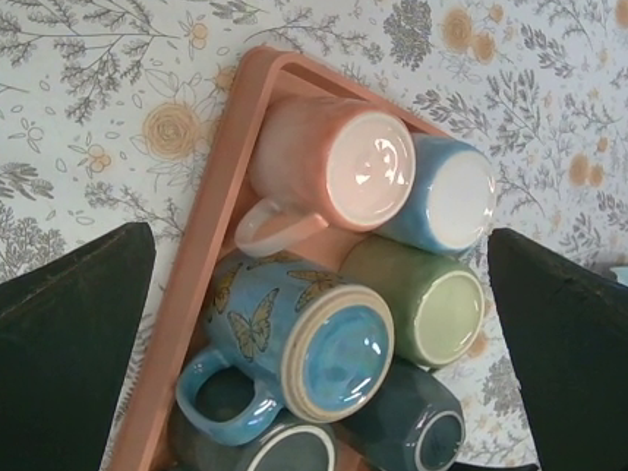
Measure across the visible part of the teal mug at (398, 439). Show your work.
True size ≈ 7.5 cm
Edges: (373, 467), (446, 388)
Apparent size = √((446 − 373)² + (467 − 388)²) = 108 px
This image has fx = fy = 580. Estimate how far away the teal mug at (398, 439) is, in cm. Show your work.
Distance = focal length × true size ÷ apparent size = 580 × 7.5 ÷ 108 = 40.3 cm
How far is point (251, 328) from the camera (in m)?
0.341
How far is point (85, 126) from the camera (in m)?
0.361
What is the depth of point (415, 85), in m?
0.513
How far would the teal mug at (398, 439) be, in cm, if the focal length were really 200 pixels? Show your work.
Distance = focal length × true size ÷ apparent size = 200 × 7.5 ÷ 108 = 13.9 cm
